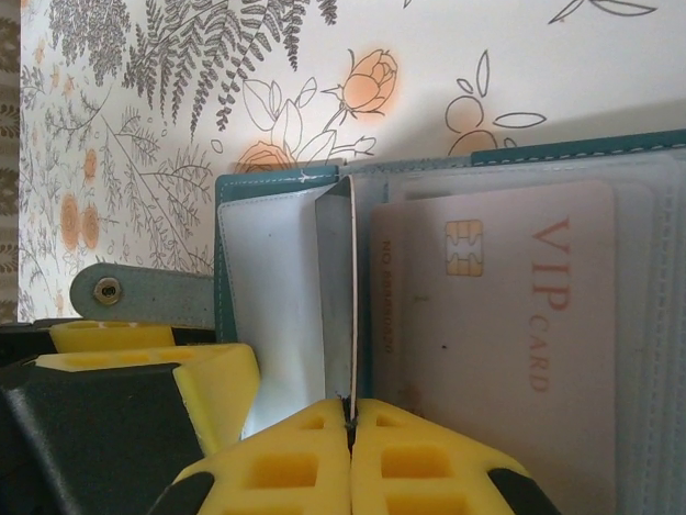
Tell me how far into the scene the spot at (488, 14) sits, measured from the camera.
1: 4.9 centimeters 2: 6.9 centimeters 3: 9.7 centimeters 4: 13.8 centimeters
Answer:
3: 9.7 centimeters
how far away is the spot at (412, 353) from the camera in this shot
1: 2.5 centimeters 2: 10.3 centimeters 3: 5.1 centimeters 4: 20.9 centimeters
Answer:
2: 10.3 centimeters
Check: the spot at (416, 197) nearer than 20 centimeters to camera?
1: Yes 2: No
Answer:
1: Yes
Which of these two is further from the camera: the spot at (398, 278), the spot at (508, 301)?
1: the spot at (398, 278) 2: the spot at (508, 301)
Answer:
1: the spot at (398, 278)
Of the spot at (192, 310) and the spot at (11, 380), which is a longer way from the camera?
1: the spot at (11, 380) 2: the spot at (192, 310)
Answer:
2: the spot at (192, 310)
